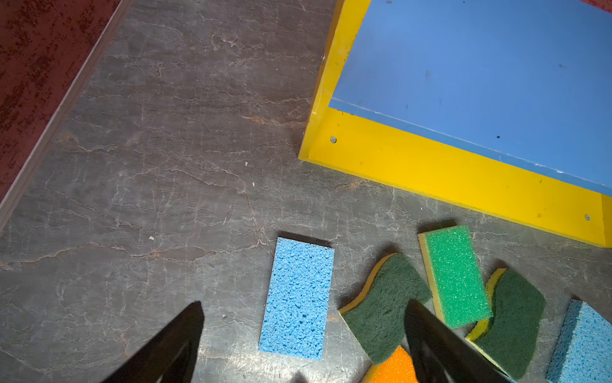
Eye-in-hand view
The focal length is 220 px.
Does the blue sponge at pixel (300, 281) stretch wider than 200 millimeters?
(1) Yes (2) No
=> 2
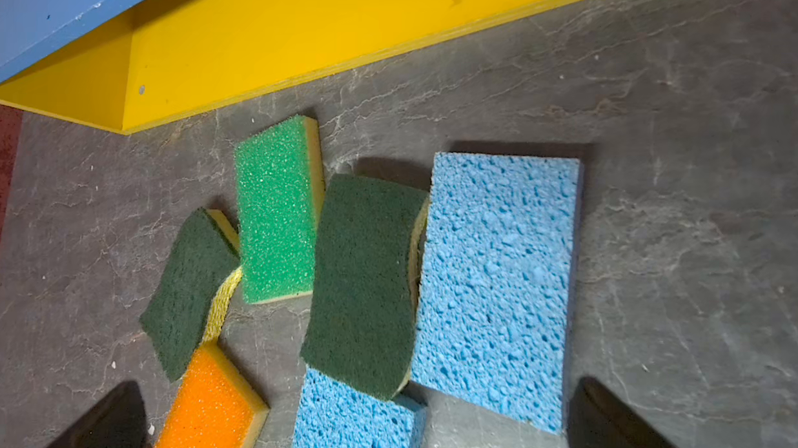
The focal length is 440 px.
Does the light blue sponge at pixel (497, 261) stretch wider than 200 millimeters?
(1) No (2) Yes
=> 1
